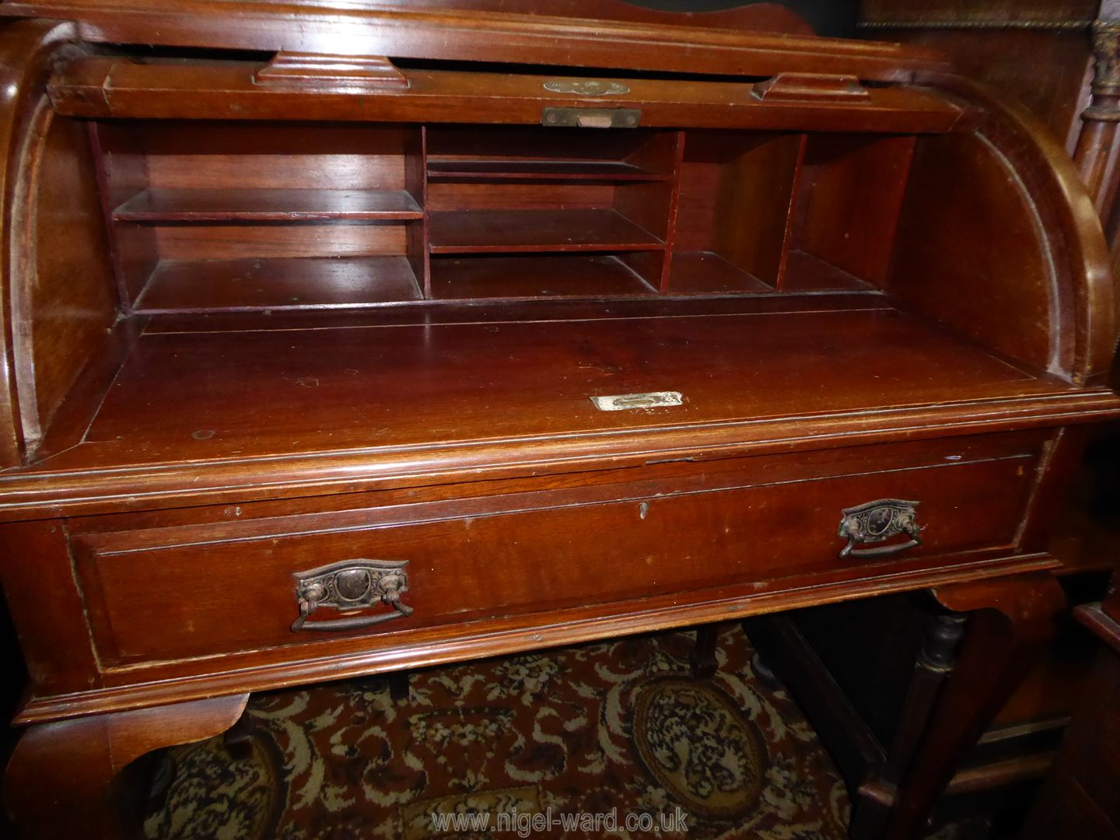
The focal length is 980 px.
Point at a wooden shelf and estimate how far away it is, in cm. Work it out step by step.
Pixel: (267, 206)
Edges: (113, 211), (418, 206)
Apparent size = √((418 − 113)² + (211 − 206)²) = 305 px
Physical size ≈ 33.0 cm
Depth = focal length × physical size ÷ apparent size = 980 × 33.0 ÷ 305 = 106.0 cm
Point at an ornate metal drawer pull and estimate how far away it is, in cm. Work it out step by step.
Pixel: (351, 593)
Edges: (298, 602), (407, 582)
Apparent size = √((407 − 298)² + (602 − 582)²) = 111 px
Physical size ≈ 9.6 cm
Depth = focal length × physical size ÷ apparent size = 980 × 9.6 ÷ 111 = 84.8 cm
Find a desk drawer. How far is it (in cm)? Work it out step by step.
Pixel: (531, 551)
Edges: (88, 605), (1028, 491)
Apparent size = √((1028 − 88)² + (605 − 491)²) = 947 px
Physical size ≈ 84.9 cm
Depth = focal length × physical size ÷ apparent size = 980 × 84.9 ÷ 947 = 87.9 cm
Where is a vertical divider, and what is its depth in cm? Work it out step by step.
Pixel: (114, 228)
Edges: (94, 122), (132, 310)
Apparent size = √((132 − 94)² + (310 − 122)²) = 192 px
Physical size ≈ 19.8 cm
Depth = focal length × physical size ÷ apparent size = 980 × 19.8 ÷ 192 = 101.1 cm
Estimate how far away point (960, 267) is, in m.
1.11
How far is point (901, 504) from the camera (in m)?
0.97
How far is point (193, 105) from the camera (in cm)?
87.5
